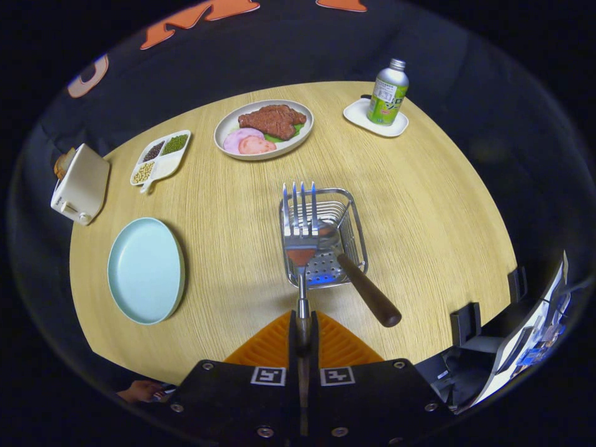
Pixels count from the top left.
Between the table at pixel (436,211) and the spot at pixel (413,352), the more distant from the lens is the table at pixel (436,211).
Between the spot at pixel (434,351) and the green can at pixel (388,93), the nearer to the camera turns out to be the spot at pixel (434,351).
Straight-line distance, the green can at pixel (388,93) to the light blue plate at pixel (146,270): 0.55 m.
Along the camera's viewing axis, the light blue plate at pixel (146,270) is 0.27 m out.
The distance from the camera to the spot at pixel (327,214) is 0.26 m.
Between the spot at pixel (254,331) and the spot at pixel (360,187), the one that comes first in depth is the spot at pixel (254,331).
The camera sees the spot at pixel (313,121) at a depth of 0.33 m.
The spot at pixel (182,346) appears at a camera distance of 0.23 m.
